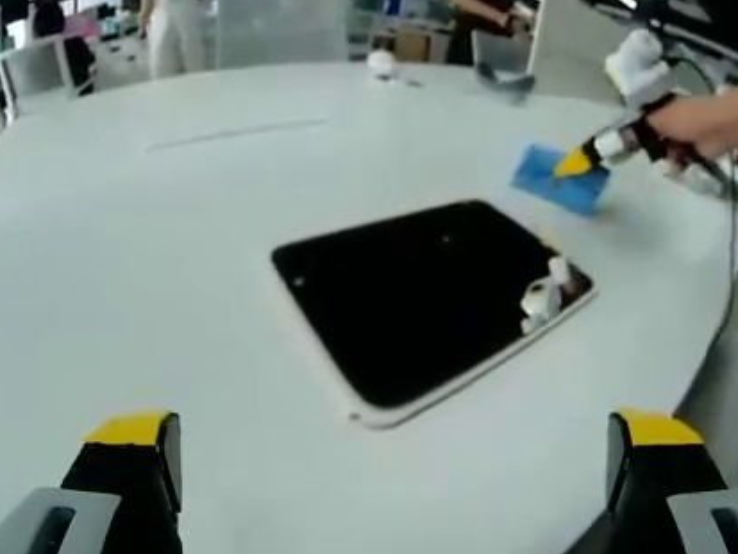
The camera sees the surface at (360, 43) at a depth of 274.3 centimetres.
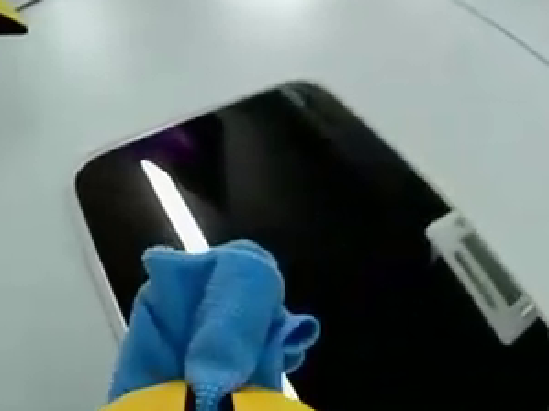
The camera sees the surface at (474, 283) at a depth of 16.1 centimetres.
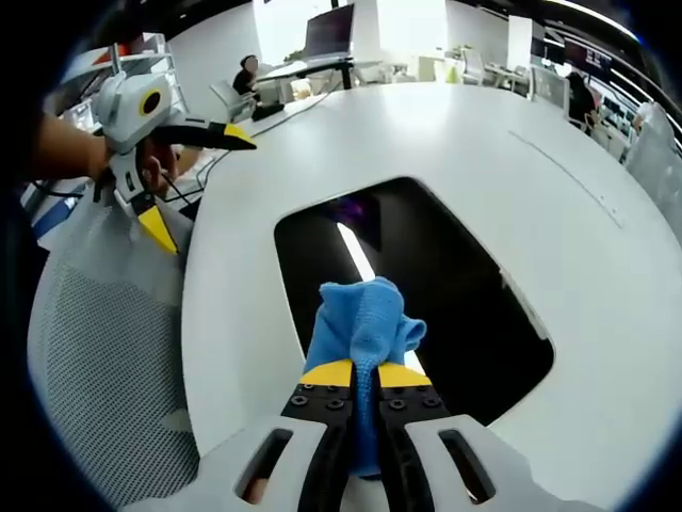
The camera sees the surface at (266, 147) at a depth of 34.2 centimetres.
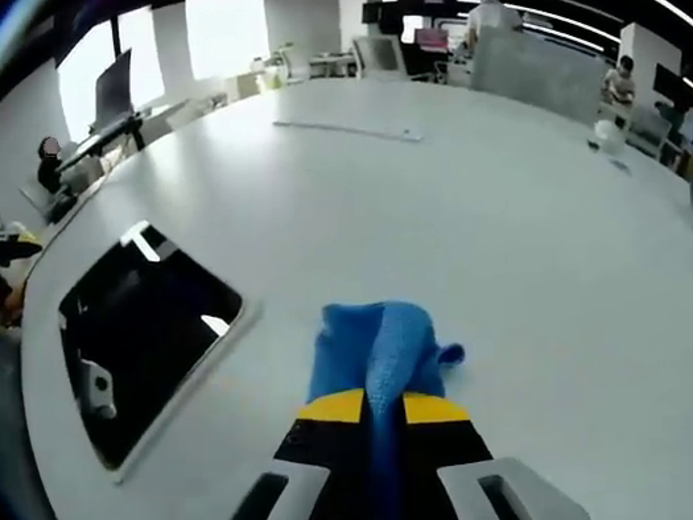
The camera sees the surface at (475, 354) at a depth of 13.2 centimetres.
